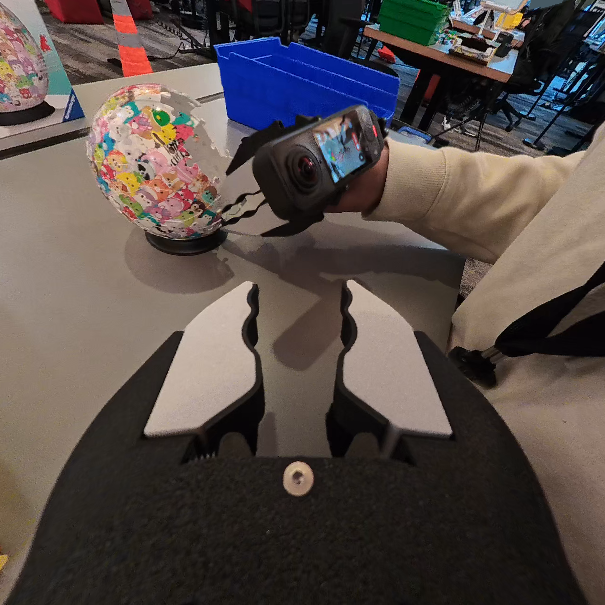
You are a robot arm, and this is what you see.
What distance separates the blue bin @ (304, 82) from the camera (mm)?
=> 392 mm
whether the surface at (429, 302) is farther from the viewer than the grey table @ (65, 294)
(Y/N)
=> Y
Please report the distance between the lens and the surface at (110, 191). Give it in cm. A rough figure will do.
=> 21 cm
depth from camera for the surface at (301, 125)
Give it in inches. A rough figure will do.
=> 8 in
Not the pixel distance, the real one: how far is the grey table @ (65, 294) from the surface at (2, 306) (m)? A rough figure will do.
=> 0.04 m
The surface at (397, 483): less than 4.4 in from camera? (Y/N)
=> Y
